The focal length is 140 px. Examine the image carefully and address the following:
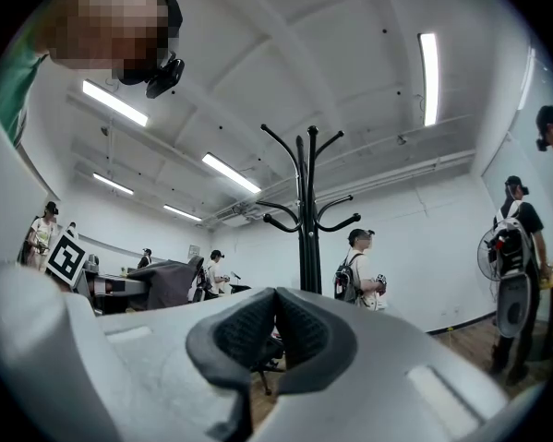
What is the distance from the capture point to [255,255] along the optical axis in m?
4.125

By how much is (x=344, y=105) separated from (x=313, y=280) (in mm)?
3039

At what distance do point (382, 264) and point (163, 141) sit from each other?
5263 mm

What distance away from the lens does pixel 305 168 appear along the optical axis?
44.8cm

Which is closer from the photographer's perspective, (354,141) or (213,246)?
(354,141)

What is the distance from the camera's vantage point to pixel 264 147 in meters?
2.880

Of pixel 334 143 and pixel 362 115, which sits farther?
pixel 334 143

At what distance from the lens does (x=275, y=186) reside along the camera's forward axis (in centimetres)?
365.1

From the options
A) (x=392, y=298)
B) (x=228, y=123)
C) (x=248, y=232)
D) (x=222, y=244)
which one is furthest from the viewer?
(x=222, y=244)

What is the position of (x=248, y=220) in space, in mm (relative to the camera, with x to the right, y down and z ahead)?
(-919, -29, 4564)

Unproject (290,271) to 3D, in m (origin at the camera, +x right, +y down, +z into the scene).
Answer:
(0.333, 1.227, 3.249)

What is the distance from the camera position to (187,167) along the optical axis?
309.3 centimetres

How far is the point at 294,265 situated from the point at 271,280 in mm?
786

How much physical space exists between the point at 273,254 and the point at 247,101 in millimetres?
3520

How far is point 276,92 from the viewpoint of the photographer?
6.101 feet

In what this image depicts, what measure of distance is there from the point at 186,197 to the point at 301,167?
4958 mm

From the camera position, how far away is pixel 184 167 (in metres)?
3.077

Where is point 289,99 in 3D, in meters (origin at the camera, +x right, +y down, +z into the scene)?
(0.228, -2.137, 1.964)

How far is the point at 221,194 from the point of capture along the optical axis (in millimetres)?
4131

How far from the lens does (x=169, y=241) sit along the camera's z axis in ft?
14.925

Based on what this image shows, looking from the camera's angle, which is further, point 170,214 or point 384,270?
point 170,214

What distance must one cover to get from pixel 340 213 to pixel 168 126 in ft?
13.848

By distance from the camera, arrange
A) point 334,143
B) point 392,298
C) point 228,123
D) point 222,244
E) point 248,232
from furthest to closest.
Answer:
point 222,244, point 248,232, point 334,143, point 228,123, point 392,298
